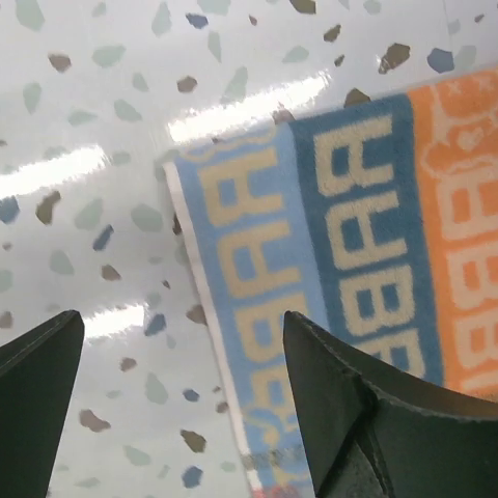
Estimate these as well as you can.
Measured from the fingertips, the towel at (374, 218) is 13.2 cm away.
